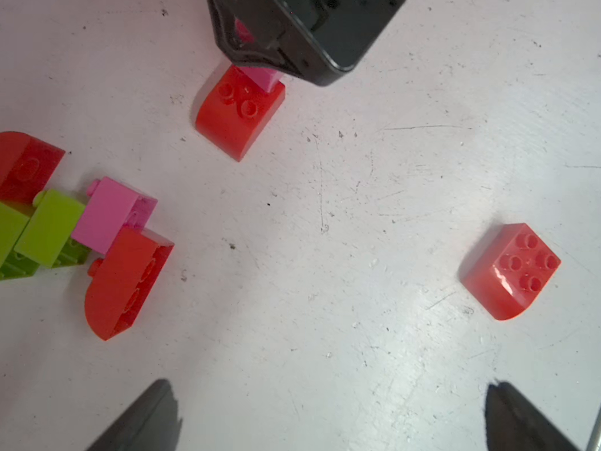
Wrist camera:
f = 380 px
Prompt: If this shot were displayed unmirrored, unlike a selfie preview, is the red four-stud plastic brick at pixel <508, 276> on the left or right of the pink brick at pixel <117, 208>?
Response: right

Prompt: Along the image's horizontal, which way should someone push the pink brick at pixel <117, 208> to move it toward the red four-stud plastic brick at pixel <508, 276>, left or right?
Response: right

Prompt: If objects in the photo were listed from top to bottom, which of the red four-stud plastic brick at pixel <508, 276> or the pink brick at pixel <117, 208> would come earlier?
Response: the pink brick

